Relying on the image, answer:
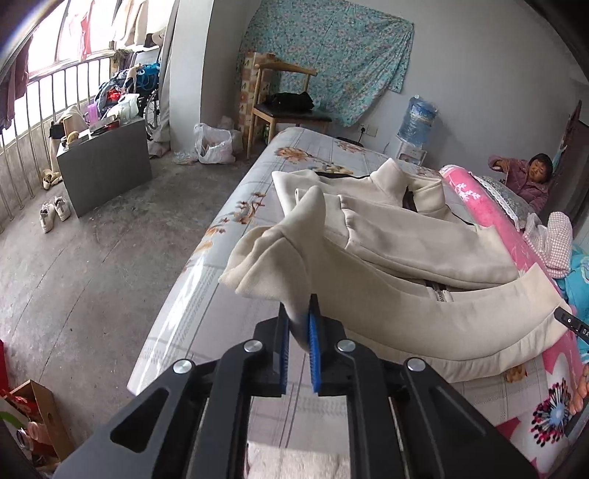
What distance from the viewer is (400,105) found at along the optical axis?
4.860 ft

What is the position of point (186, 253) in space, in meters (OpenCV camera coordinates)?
(-0.438, 0.020, 0.841)

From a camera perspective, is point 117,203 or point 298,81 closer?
point 117,203

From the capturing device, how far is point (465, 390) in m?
0.149

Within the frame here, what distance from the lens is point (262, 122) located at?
5.207 ft

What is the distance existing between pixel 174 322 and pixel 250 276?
0.406 ft

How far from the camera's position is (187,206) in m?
1.038

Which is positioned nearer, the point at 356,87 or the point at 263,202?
the point at 263,202

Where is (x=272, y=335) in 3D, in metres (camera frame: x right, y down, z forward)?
(-0.009, 0.035, 0.087)

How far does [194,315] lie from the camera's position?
0.638ft

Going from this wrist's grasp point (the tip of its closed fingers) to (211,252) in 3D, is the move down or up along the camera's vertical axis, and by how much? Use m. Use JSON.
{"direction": "up", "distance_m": 0.030}

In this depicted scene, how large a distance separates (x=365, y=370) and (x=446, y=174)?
94.9 centimetres

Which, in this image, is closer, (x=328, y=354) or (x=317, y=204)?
(x=328, y=354)

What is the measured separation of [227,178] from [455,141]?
200.4 cm

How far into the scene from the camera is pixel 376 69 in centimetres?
130.7

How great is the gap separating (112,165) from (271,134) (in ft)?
3.000

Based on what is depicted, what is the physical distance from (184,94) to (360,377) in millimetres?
1721

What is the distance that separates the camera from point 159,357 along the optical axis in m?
0.159

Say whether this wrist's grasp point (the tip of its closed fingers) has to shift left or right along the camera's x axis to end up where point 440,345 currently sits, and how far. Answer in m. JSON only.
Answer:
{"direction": "right", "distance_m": 0.133}

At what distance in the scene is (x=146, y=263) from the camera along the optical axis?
76.2 cm

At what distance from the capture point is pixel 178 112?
123.9 cm

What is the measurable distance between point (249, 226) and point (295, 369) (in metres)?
0.185

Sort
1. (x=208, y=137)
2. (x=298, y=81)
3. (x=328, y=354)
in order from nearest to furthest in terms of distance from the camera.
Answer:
(x=328, y=354), (x=208, y=137), (x=298, y=81)

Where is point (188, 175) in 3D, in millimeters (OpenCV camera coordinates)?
(-659, -451, 1242)

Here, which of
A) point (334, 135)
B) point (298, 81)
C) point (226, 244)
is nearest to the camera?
point (226, 244)

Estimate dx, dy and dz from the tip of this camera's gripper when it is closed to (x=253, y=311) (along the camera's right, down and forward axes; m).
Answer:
(-0.040, 0.026, 0.079)

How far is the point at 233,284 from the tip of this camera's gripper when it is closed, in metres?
0.038
